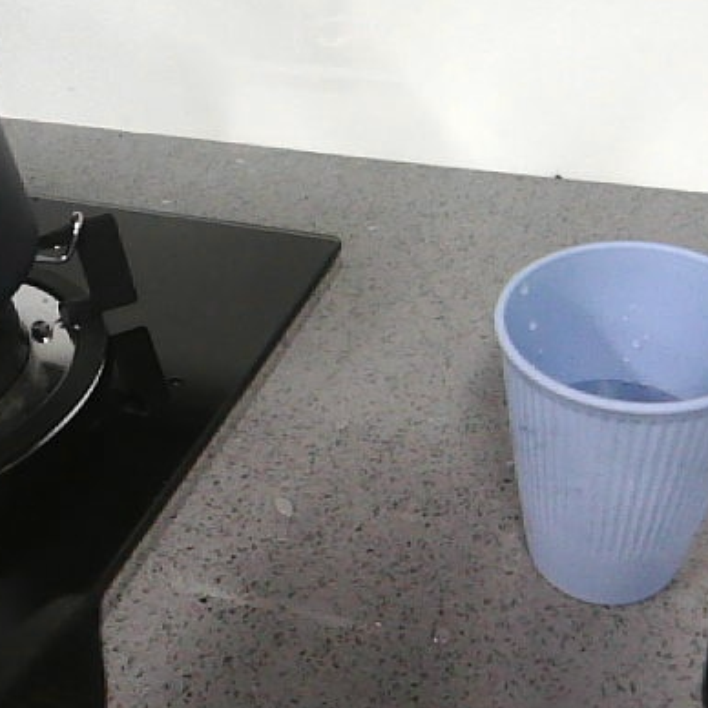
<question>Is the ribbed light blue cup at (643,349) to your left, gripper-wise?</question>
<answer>No.</answer>
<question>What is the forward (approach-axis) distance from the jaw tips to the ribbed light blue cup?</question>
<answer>Roughly 7.7 inches.</answer>
